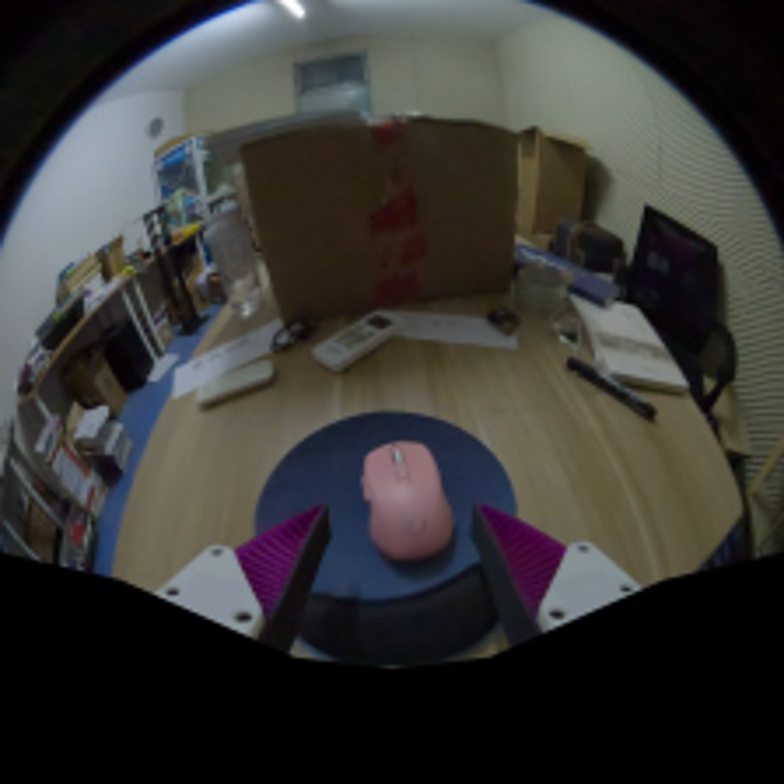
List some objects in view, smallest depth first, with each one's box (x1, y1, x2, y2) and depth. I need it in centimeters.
- pink computer mouse: [360, 441, 455, 560], 20.2 cm
- dark blue mouse pad: [256, 413, 514, 602], 28.0 cm
- black pen: [567, 357, 658, 420], 30.9 cm
- white notebook: [570, 294, 690, 392], 37.0 cm
- white remote control: [196, 360, 273, 406], 37.9 cm
- cardboard box: [242, 119, 518, 322], 38.2 cm
- white remote control: [312, 312, 402, 371], 39.2 cm
- clear plastic cup: [203, 206, 262, 318], 43.6 cm
- black cable: [273, 318, 315, 354], 44.3 cm
- white paper sheet: [392, 312, 518, 350], 44.9 cm
- white paper sheet: [172, 318, 284, 399], 45.9 cm
- cardboard box: [518, 126, 588, 238], 142.6 cm

